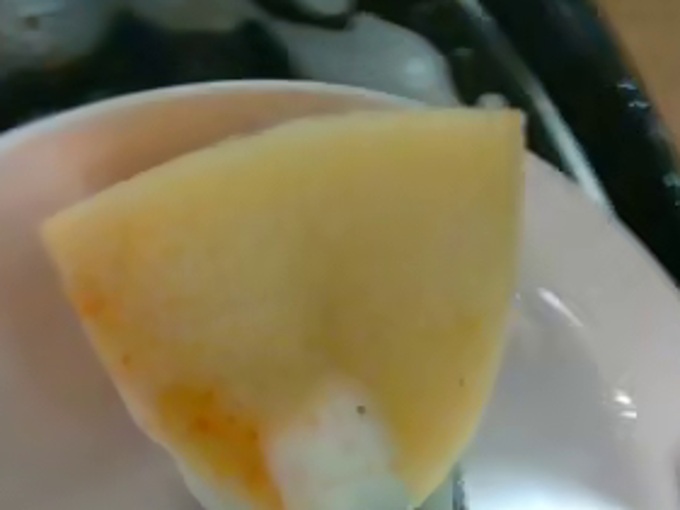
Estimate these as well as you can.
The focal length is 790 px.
<question>Need to know if pixel (422, 30) is further from the camera than pixel (35, 472). Reply YES or NO.</question>
<answer>YES</answer>
<question>Need to know if pixel (606, 97) is further from the camera than pixel (85, 71). Reply YES or NO.</question>
<answer>YES</answer>
<question>Please compute the straight-line distance between pixel (35, 472) and pixel (306, 397).</question>
<answer>4.4cm</answer>
